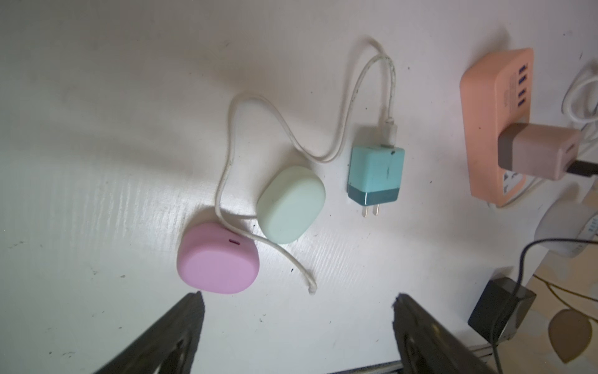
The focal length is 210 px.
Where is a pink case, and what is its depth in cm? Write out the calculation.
Pixel: (217, 262)
Edges: (180, 243), (255, 277)
Apparent size = sqrt((255 - 180)^2 + (277 - 243)^2) = 82 px
Real size: about 5.7 cm
Distance = focal length * real size / apparent size = 210 * 5.7 / 82 = 14.6 cm
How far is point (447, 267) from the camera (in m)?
0.314
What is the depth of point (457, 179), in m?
0.251
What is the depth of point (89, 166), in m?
0.120
